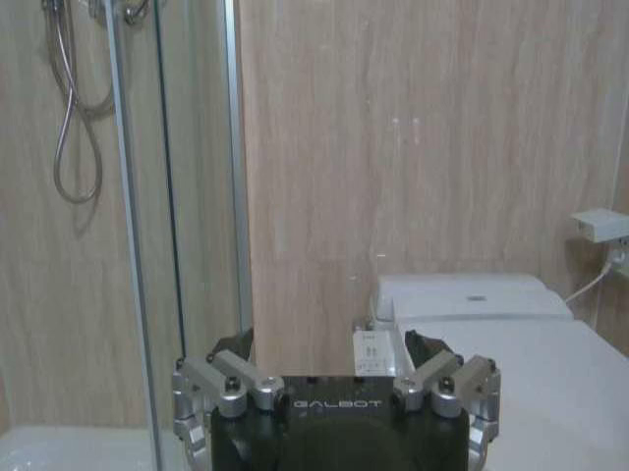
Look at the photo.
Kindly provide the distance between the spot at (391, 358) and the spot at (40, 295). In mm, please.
The distance is about 1160 millimetres.
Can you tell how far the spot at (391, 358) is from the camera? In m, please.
The depth is 0.628 metres.
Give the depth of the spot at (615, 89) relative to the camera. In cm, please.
It's 86.8 centimetres away.
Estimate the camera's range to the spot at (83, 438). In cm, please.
Depth: 107.2 centimetres.
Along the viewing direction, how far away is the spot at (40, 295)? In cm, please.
Around 106.4 centimetres.
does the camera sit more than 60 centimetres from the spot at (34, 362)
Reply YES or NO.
YES
